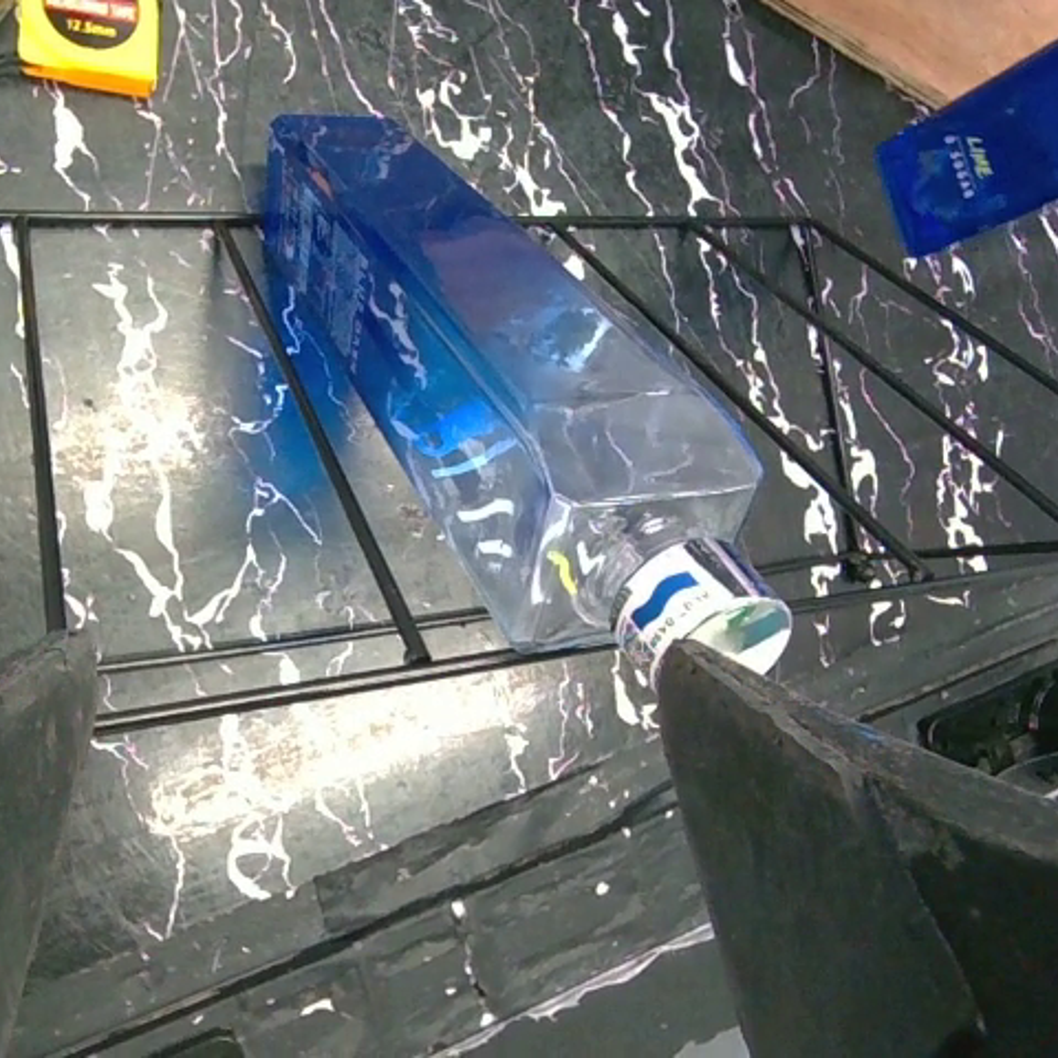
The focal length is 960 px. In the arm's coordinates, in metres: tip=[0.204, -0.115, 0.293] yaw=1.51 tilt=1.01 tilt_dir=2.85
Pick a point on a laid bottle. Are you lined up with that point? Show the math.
Laid bottle: at (571, 450)
Where the gripper would land, going straight down: (160, 635)
Offset right in the image ≈ 0.068 m
Offset up in the image ≈ 0.046 m
Image right, in the arm's axes = (cos(yaw), sin(yaw)) = (cos(1.51), sin(1.51)) = (0.061, 0.998)
Image up, in the arm's axes = (-sin(yaw), cos(yaw)) = (-0.998, 0.061)
Move = offset right * image right + offset up * image up = 0.068 * (0.061, 0.998) + 0.046 * (-0.998, 0.061) = (-0.042, 0.071) m
Goal = tip + move = (0.204, -0.115) + (-0.042, 0.071) = (0.162, -0.044) m
Distance to move = sqrt((-0.042)^2 + 0.071^2) = 0.082 m
Lined up (within 0.02 m)? 0.082 >= 0.02, so no
